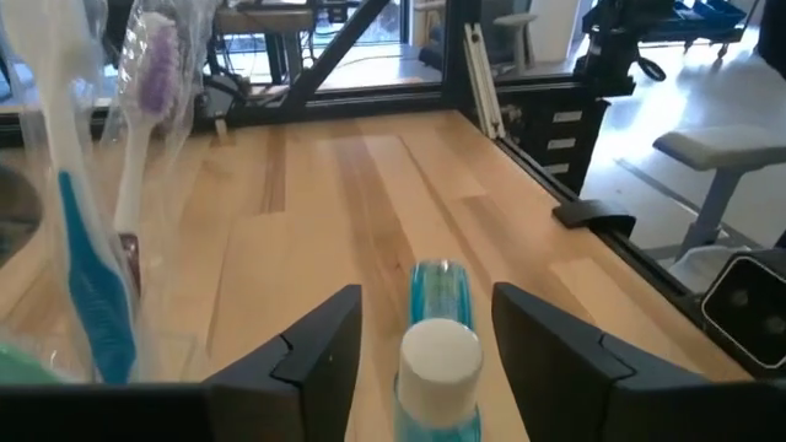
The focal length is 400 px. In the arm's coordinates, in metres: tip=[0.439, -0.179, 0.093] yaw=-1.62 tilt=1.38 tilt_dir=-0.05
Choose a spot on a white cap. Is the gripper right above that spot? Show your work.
White cap: pixel (440, 362)
Where the gripper would land: (430, 325)
Error right in the picture ~ 0.003 m
Error up in the picture ~ -0.012 m
Picture right, in the arm's axes = (cos(yaw), sin(yaw)) = (cos(-1.62), sin(-1.62)) = (-0.049, -0.999)
Picture up, in the arm's axes = (-sin(yaw), cos(yaw)) = (0.999, -0.049)
Move = error right * picture right + error up * picture up = 0.003 * (-0.049, -0.999) + (-0.012) * (0.999, -0.049) = (-0.012, -0.002) m
New position = tip + move = (0.439, -0.179) + (-0.012, -0.002) = (0.427, -0.181) m
Distance to move = sqrt((-0.012)**2 + (-0.002)**2) = 0.012 m
Lined up (within 0.02 m)? 0.012 < 0.02, so yes
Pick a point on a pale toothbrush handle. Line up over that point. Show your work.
Pale toothbrush handle: pixel (129, 198)
Where the gripper would land: (430, 325)
Error right in the picture ~ -0.092 m
Error up in the picture ~ 0.024 m
Picture right, in the arm's axes = (cos(yaw), sin(yaw)) = (cos(-1.62), sin(-1.62)) = (-0.049, -0.999)
Picture up, in the arm's axes = (-sin(yaw), cos(yaw)) = (0.999, -0.049)
Move = error right * picture right + error up * picture up = -0.092 * (-0.049, -0.999) + 0.024 * (0.999, -0.049) = (0.028, 0.091) m
New position = tip + move = (0.439, -0.179) + (0.028, 0.091) = (0.467, -0.088) m
Distance to move = sqrt(0.028**2 + 0.091**2) = 0.095 m
Lined up before the move (within 0.02 m)? 0.095 >= 0.02, so no
